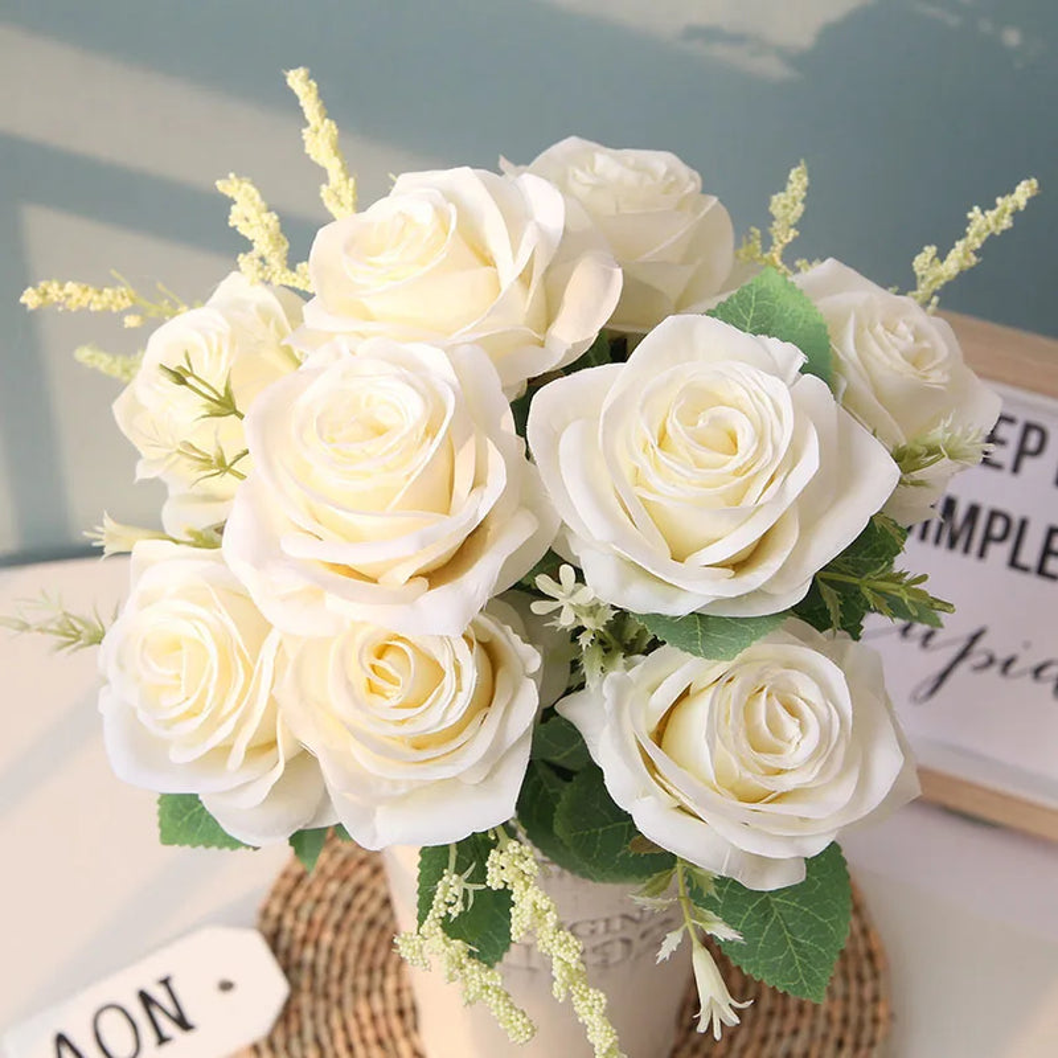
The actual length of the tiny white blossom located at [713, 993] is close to 1.0 inches.
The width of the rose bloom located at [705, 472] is 3.5 inches.
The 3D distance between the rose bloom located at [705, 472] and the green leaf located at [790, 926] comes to 6.0 inches.
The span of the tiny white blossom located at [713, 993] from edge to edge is 0.5 inches.
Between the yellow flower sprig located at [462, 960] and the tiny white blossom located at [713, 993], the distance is 2.7 inches.
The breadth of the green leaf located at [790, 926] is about 1.6 inches.
